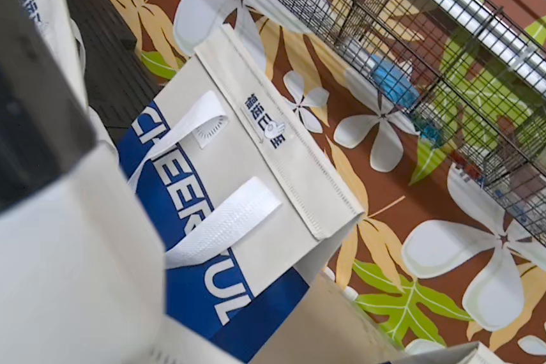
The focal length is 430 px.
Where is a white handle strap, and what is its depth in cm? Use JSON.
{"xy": [245, 209], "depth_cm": 27.9}
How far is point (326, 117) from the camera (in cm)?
65.8
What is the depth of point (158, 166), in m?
0.36
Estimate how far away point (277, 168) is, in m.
0.29
